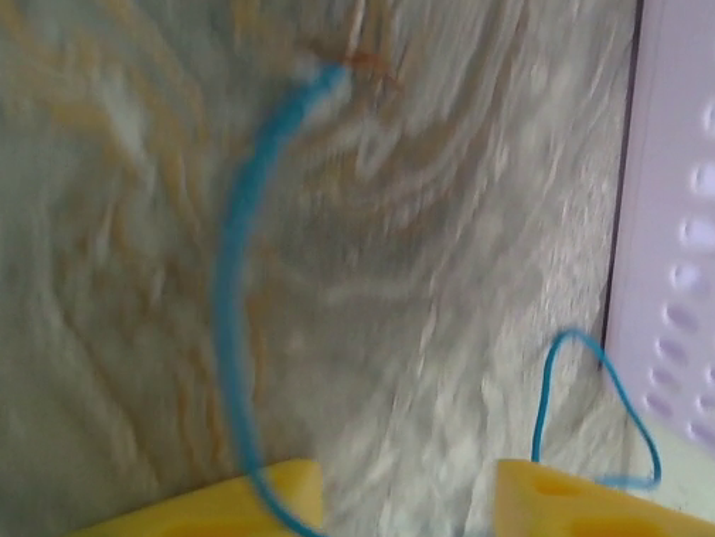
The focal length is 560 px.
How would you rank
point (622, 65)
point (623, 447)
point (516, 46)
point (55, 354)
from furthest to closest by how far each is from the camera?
point (623, 447) > point (622, 65) > point (516, 46) > point (55, 354)

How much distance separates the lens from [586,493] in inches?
2.89

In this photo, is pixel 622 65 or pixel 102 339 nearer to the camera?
pixel 102 339

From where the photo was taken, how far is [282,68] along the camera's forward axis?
0.06 metres

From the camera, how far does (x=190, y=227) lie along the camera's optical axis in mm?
62

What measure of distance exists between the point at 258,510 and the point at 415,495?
0.216 ft

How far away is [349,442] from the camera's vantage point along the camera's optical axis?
0.332ft

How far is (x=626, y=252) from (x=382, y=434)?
0.277ft

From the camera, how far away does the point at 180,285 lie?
0.211 feet

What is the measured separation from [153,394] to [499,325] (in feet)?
0.26

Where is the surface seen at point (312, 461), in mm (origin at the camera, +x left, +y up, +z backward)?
(7, -31, -89)

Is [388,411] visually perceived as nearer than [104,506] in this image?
No

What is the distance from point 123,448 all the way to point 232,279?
24 millimetres

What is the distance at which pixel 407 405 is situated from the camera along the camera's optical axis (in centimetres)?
11.0

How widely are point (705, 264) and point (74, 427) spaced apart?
0.13 m

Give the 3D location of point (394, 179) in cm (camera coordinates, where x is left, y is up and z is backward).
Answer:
(-0.5, 1.3, -8.1)

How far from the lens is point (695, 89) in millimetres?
103

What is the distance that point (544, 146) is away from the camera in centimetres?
10.5

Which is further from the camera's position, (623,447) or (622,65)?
(623,447)

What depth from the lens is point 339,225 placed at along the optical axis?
0.08 meters

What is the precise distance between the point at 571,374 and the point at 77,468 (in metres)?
0.15

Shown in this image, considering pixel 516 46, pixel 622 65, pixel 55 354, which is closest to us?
pixel 55 354

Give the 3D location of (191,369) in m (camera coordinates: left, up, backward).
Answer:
(0.020, -0.012, -0.070)
